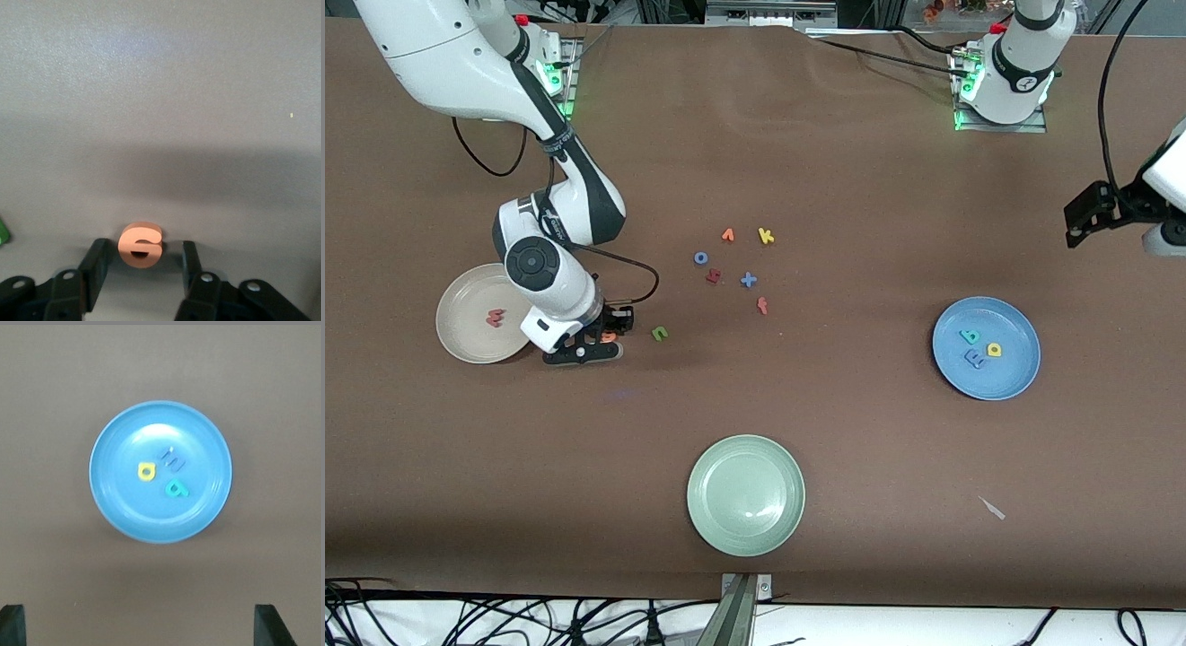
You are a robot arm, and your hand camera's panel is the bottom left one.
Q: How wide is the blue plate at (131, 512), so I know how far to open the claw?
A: 19.8cm
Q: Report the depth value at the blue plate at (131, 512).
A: 55.4cm
